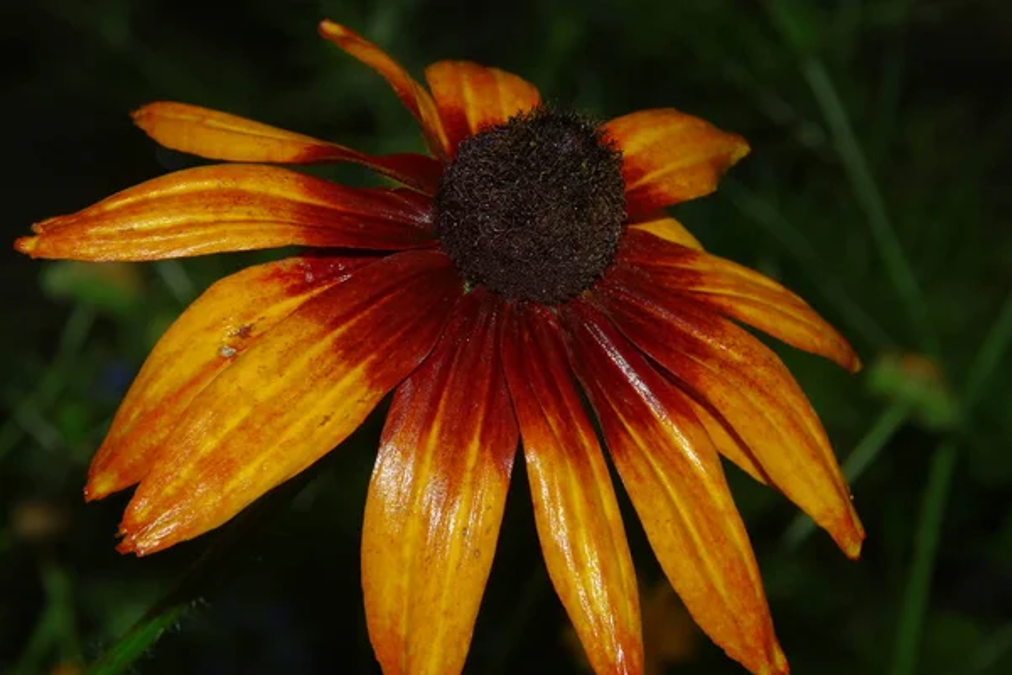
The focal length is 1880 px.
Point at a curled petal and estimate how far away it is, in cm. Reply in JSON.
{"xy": [231, 218], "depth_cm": 15.7}
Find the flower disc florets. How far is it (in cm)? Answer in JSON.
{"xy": [533, 206], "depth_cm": 16.4}
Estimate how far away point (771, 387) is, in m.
0.167
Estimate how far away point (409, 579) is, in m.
0.147
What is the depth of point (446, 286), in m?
0.168
